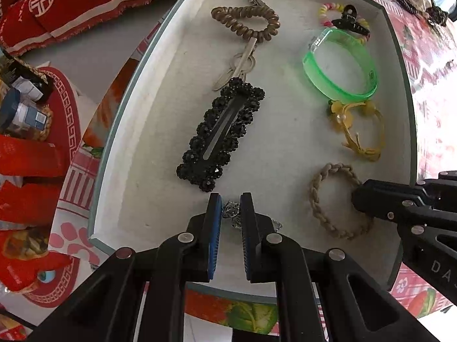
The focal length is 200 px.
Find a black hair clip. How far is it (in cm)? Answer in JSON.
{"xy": [239, 98], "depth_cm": 13.6}
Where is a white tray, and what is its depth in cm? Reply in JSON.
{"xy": [143, 204], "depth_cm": 12.8}
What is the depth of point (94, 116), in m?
0.120
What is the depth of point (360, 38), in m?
0.158
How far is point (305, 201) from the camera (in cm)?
12.9
